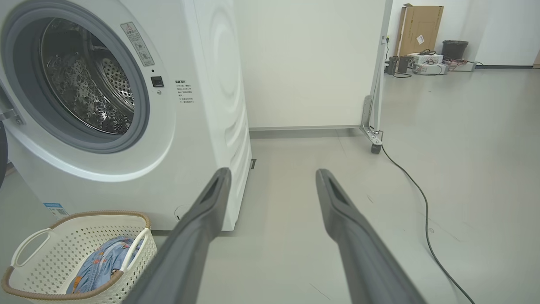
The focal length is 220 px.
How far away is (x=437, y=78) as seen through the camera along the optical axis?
2.209 metres

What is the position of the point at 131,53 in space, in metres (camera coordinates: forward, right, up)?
(0.418, -0.265, 0.188)

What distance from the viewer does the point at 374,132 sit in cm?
109.2

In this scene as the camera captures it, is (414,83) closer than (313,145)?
No

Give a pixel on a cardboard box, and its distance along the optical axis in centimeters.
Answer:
[420,23], 252.6 centimeters

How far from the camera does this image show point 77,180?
54.0 centimetres

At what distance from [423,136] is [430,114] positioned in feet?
1.157

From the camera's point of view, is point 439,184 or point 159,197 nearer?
point 159,197

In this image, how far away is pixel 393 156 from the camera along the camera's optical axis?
39.00 inches

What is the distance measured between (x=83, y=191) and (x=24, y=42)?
1.182 ft

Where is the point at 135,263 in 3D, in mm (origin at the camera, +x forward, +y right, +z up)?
(438, -293, -241)

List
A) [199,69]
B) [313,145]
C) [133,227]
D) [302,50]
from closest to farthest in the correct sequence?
[199,69], [133,227], [302,50], [313,145]

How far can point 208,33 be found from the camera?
48.0cm

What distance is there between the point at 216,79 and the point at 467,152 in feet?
3.733

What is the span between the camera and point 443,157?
96.0 cm

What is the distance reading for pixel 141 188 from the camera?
1.793 ft

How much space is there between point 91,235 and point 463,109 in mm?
2053

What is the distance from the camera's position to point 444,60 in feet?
7.925
